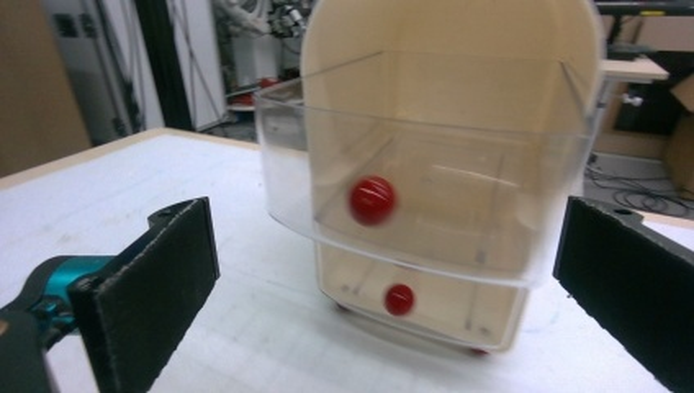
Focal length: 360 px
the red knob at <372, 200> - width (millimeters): 15
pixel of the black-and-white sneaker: Not found.
